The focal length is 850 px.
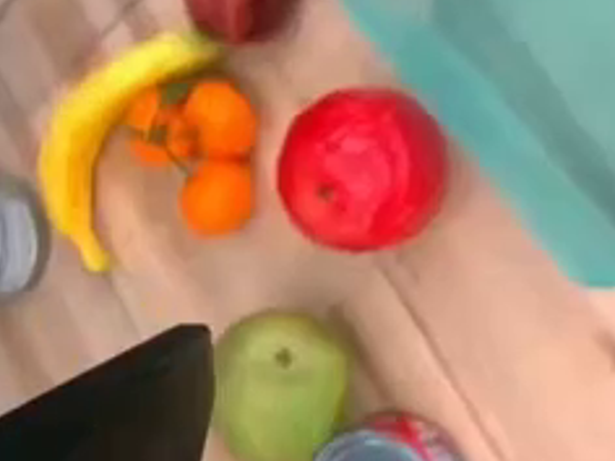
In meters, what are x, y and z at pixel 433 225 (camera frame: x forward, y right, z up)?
(0.430, 0.066, 0.003)

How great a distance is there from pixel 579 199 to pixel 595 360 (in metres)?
0.077

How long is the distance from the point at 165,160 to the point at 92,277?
0.123m

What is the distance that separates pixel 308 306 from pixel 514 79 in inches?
6.75

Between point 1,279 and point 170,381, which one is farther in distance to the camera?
point 1,279

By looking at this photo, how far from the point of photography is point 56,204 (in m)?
0.557

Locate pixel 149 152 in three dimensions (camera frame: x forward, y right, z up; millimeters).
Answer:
(501, -87, 45)

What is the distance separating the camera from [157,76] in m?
0.495

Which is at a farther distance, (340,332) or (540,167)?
(340,332)

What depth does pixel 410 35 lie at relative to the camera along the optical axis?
42.9 centimetres

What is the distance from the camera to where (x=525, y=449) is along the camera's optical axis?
41.0 centimetres

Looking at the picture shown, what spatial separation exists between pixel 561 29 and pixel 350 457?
23.4 centimetres

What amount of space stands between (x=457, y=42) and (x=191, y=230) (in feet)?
0.669

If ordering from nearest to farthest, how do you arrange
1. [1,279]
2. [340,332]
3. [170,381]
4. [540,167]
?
[170,381], [540,167], [340,332], [1,279]

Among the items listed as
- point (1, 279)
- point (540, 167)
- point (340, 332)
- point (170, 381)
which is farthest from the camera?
point (1, 279)

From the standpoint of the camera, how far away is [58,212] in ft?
1.830

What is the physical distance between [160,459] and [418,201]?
296 millimetres

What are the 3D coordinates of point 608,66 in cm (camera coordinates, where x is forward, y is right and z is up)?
(37.2, 13.7, 7.5)

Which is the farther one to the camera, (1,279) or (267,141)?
(1,279)

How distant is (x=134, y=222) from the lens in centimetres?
55.4

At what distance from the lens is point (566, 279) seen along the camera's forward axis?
393 millimetres

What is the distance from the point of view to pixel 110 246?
0.568 metres

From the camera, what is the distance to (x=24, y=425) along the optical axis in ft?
0.265
